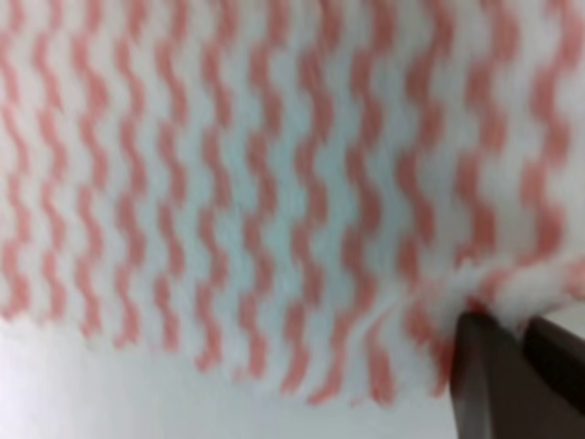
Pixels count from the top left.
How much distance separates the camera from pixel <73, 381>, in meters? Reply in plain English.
The distance between the lens and pixel <73, 381> is 0.188 m.
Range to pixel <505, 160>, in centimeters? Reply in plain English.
From the viewpoint of this photo, pixel <505, 160> is 13.6 cm away.
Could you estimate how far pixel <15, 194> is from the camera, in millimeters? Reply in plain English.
From the lens, pixel <15, 194> is about 178 mm away.
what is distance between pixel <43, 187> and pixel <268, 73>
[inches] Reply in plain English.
distance from pixel <43, 187> to pixel <268, 73> is roughly 3.2 in
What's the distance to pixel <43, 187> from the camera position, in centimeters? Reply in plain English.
The distance between the lens and pixel <43, 187> is 17.5 cm.
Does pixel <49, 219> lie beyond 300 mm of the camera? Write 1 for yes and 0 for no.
0
